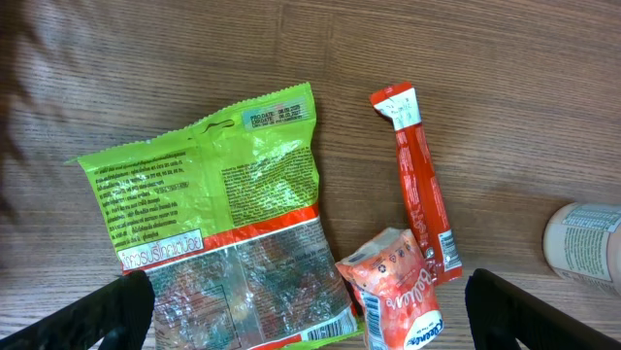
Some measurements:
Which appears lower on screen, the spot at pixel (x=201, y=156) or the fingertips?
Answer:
The fingertips
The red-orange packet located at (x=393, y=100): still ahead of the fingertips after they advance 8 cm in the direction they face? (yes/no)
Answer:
Yes
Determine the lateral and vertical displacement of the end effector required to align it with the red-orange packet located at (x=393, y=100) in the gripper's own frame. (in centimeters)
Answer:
Right 5.8 cm; up 2.2 cm
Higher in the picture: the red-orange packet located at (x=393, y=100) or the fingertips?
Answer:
The red-orange packet located at (x=393, y=100)
